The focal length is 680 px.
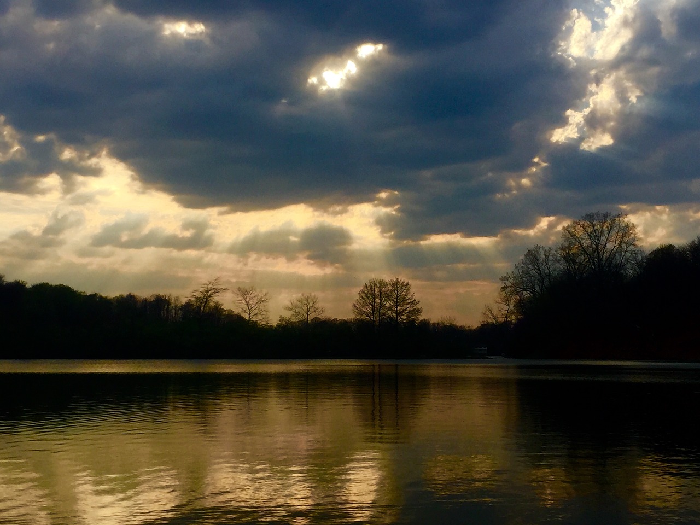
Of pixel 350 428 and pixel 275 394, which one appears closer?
pixel 350 428

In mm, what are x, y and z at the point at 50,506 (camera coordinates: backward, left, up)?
(-11539, 5120, -4158)

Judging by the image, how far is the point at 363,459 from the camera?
15945 millimetres

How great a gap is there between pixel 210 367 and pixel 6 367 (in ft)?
67.4

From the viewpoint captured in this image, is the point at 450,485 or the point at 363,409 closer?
the point at 450,485

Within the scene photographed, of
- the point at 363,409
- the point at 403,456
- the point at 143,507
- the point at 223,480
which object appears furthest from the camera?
the point at 363,409

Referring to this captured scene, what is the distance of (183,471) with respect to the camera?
1446cm

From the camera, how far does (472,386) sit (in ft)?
137

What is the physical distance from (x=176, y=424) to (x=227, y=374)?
33795 millimetres

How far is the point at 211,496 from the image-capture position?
12.2 m

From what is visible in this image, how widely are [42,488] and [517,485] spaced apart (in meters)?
9.12

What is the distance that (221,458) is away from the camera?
16016mm

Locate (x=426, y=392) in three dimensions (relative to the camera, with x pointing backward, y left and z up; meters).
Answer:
(-36.09, -4.07, -6.96)

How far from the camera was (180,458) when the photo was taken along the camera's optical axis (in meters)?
16.0

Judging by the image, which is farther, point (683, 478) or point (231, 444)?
point (231, 444)

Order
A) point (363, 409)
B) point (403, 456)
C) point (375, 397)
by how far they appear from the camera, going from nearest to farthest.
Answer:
point (403, 456), point (363, 409), point (375, 397)

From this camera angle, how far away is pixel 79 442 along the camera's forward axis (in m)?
18.4

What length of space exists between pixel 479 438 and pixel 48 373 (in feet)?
154

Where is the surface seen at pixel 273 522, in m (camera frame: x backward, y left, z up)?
(-10.45, 1.19, -4.02)

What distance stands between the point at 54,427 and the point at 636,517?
1747cm

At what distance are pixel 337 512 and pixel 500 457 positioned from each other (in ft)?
21.2

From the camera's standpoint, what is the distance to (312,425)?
72.5 ft

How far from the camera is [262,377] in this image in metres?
50.9
